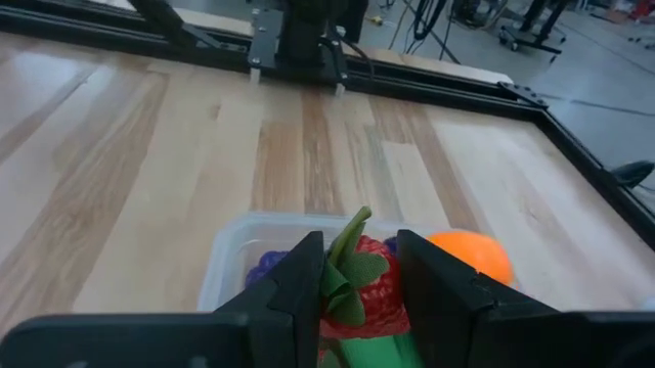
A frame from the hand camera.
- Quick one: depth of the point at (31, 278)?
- 0.187 m.
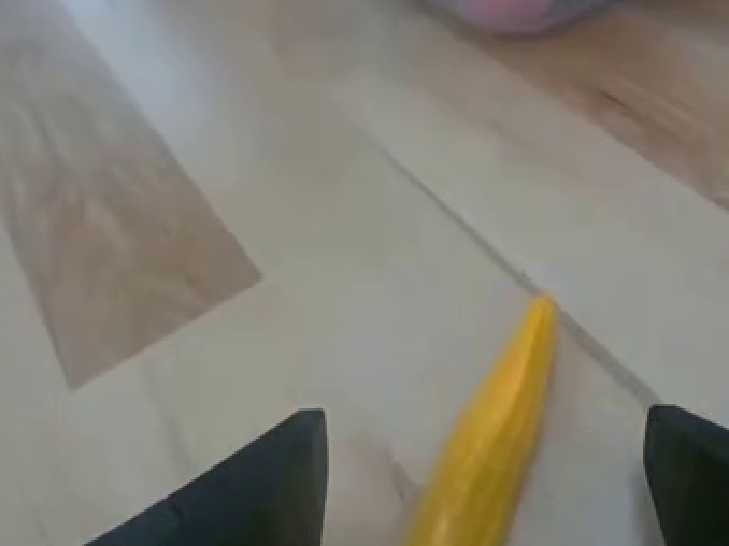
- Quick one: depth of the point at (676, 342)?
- 0.125 m.
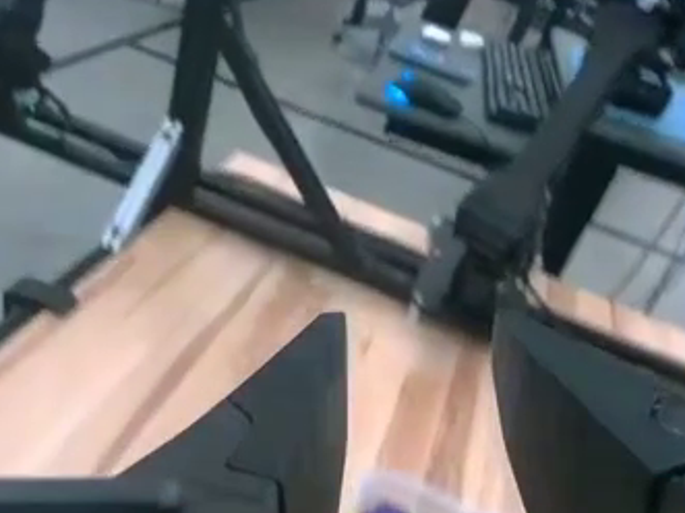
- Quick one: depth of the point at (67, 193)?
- 2.204 m.
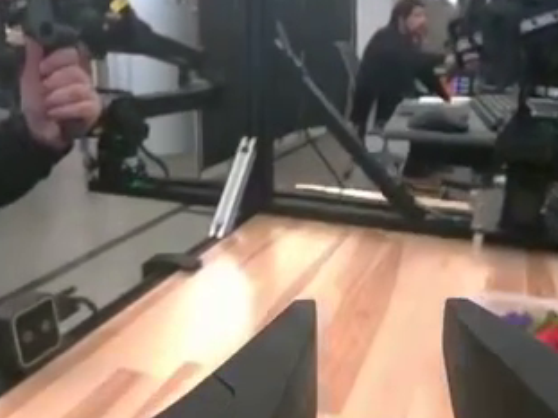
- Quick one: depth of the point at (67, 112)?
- 0.692 m.
